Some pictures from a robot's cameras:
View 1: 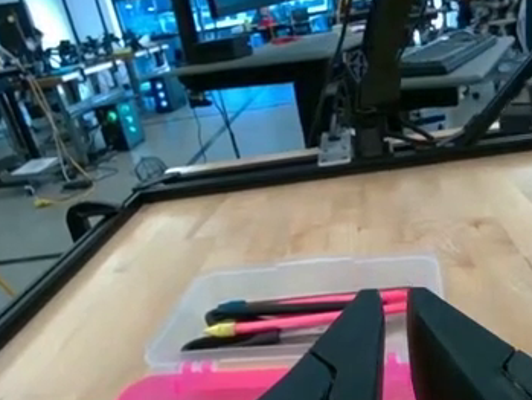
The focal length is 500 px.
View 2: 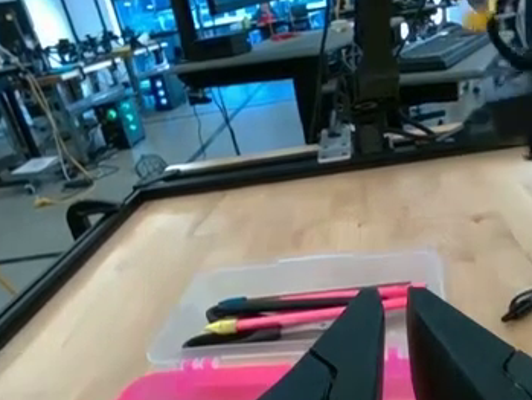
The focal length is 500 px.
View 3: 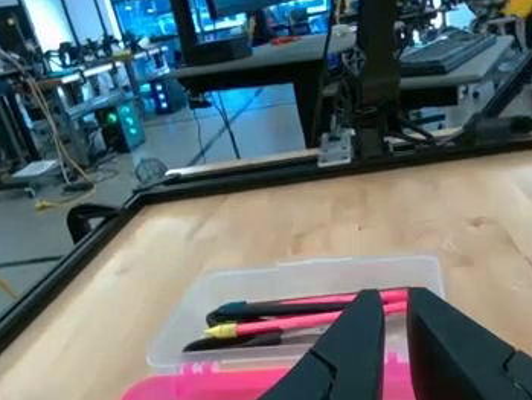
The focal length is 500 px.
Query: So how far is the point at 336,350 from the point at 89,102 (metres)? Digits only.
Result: 4.7
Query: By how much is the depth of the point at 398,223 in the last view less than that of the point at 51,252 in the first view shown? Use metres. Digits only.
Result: 2.5
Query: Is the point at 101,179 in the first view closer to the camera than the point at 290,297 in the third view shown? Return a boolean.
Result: false
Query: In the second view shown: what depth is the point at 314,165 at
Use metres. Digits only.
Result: 0.7
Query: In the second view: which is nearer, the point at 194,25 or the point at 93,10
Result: point at 194,25
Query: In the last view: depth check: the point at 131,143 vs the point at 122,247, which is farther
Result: point at 131,143
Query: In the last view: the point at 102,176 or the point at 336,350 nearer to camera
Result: point at 336,350
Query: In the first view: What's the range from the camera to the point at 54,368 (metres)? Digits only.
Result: 0.4
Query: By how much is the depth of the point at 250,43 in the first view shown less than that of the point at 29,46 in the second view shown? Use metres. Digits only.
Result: 3.1
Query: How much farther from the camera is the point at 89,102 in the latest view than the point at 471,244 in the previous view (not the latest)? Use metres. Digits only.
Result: 4.0
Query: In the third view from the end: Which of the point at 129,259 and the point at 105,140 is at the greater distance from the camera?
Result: point at 105,140
